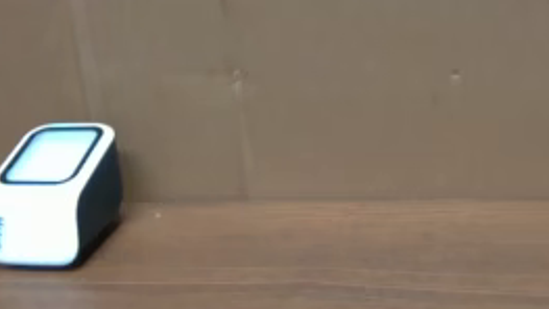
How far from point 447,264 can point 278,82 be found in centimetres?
22.3

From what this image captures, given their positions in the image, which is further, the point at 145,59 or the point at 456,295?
the point at 145,59

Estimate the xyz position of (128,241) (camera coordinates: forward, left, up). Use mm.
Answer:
(596, 128, -77)

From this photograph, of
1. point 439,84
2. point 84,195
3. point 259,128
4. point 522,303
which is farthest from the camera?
point 259,128

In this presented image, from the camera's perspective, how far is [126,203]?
67.6cm

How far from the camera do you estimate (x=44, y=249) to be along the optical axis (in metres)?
0.544

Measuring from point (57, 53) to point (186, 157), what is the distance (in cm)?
15.4

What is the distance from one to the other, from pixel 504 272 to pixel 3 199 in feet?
1.297

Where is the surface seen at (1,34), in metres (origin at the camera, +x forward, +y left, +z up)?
(0.657, 0.257, 0.111)

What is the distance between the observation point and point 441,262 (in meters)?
0.510

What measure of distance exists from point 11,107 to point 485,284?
479mm

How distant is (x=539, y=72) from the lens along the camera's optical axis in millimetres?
566

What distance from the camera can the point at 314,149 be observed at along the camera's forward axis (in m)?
0.628

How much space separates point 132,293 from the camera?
0.507m

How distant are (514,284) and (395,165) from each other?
0.584 ft

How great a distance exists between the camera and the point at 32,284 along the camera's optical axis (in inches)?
21.09

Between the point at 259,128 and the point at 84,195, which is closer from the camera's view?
the point at 84,195

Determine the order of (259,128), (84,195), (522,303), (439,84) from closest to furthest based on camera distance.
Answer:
(522,303) → (84,195) → (439,84) → (259,128)

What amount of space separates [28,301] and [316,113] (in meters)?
0.290

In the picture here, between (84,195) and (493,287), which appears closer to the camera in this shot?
(493,287)

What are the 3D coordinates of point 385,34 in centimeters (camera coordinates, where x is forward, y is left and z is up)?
(58.3, -9.4, 10.0)

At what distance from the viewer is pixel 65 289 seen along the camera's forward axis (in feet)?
1.717

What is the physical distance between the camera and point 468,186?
23.99 inches
